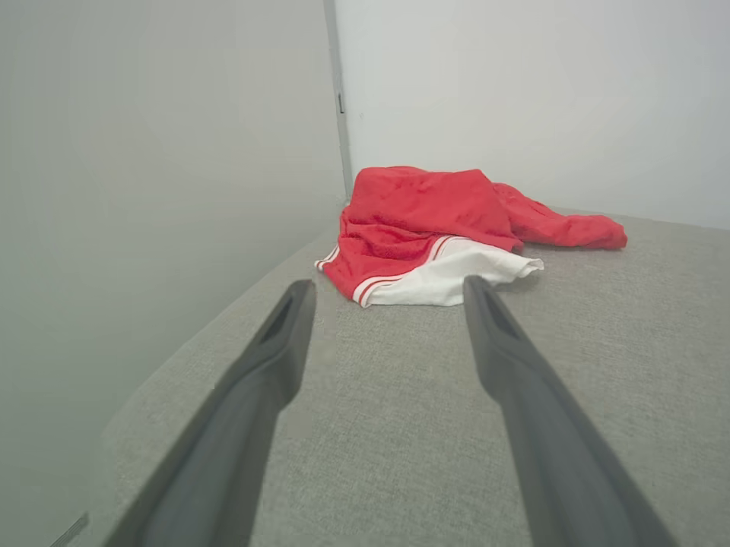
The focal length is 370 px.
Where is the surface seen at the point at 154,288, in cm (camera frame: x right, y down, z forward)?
(-27.1, 1.9, 51.1)

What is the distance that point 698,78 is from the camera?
457 mm

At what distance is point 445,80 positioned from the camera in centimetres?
64.1

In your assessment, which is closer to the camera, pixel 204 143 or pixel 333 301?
pixel 333 301

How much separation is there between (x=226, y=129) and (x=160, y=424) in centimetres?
41.9

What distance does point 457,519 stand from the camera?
0.179m

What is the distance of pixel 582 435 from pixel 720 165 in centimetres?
68.5

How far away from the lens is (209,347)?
0.328m

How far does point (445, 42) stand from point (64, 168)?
1.868ft

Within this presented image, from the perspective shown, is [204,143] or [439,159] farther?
[439,159]

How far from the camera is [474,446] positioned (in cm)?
20.6

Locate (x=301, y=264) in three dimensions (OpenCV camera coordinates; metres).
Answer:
(-0.069, -0.010, 0.421)

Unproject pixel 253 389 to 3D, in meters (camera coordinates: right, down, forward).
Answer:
(-0.021, 0.022, 0.073)

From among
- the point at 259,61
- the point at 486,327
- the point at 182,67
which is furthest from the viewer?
the point at 259,61

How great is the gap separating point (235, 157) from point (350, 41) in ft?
1.104

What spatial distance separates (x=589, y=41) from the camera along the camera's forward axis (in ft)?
1.662

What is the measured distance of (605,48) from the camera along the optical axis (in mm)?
500

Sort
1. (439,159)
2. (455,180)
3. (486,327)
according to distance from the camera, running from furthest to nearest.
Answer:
(439,159) → (455,180) → (486,327)

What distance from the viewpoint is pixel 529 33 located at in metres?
0.542

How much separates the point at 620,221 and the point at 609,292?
0.191 meters

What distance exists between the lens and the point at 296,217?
2.342 ft

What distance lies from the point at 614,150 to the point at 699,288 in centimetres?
36.4

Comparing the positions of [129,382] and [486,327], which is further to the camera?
[129,382]
